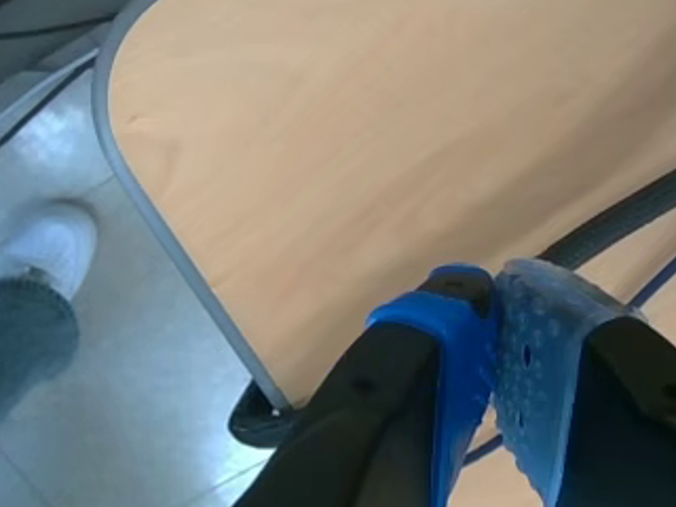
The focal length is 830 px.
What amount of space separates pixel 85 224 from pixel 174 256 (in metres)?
0.728

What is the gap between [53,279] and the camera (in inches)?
40.74

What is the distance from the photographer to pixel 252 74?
332 millimetres

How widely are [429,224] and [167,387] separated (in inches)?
33.16

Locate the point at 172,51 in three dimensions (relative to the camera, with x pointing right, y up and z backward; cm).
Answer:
(-6.3, 7.8, -33.1)

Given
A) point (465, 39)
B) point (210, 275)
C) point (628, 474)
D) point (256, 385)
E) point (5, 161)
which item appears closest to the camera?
point (628, 474)

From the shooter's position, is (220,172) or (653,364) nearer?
(653,364)

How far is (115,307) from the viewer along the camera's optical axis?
1095mm

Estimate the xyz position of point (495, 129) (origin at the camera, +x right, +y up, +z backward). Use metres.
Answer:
(0.065, 0.051, -0.337)

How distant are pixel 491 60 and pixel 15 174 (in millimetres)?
845

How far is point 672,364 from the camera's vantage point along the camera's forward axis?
92 millimetres

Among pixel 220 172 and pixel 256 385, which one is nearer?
pixel 220 172

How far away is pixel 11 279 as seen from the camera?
1.025m

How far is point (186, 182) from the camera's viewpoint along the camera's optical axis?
1.134ft

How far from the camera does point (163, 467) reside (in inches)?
45.83

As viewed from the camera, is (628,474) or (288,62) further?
(288,62)

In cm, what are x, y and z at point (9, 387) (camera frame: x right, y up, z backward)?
(-34.1, -14.1, -90.0)

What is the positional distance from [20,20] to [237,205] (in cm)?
34.6

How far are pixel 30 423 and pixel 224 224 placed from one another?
2.968ft

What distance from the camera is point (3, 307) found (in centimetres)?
95.5

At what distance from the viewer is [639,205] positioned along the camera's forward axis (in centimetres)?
32.3

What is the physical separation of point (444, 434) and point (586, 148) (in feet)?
0.832

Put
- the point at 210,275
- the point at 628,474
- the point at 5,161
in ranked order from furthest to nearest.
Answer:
1. the point at 5,161
2. the point at 210,275
3. the point at 628,474
